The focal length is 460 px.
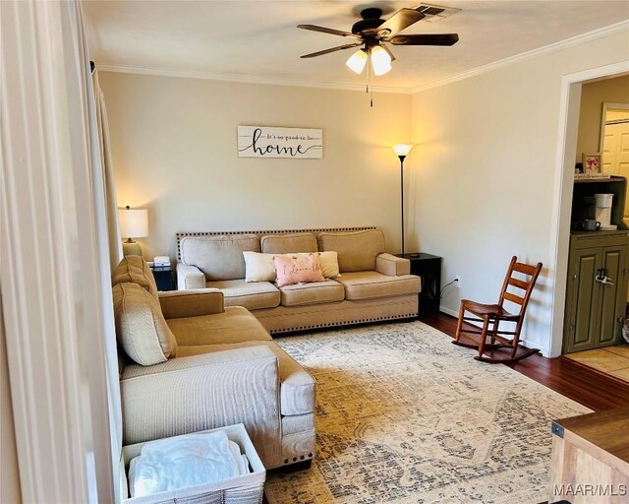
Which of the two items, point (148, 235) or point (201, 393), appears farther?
point (148, 235)

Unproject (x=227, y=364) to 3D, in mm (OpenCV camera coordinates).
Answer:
(-389, 504, 2049)

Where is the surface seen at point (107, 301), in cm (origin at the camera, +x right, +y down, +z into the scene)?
(-76, 18, 169)

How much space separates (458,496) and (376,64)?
8.07ft

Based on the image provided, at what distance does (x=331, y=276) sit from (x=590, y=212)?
2411mm

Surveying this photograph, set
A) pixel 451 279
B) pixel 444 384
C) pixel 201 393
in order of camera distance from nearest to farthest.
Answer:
pixel 201 393, pixel 444 384, pixel 451 279

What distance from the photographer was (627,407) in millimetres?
1844

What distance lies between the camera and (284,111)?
4.86 m

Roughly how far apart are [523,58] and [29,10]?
407 cm

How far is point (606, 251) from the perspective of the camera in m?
3.89

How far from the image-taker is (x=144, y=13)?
2842 millimetres

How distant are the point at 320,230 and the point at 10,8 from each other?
4.58 meters

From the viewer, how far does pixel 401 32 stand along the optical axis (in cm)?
328

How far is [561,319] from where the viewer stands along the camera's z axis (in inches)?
148

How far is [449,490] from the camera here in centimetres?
213

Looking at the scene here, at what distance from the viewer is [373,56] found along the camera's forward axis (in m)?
2.86

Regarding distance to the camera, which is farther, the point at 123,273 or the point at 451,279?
the point at 451,279

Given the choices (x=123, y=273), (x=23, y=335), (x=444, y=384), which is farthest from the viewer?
(x=444, y=384)

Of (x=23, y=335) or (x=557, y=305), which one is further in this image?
(x=557, y=305)

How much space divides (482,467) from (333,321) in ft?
7.24

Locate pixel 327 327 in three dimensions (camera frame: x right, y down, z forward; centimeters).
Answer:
(13, 72, 439)

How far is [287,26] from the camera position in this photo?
308cm

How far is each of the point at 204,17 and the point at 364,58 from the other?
1050 mm
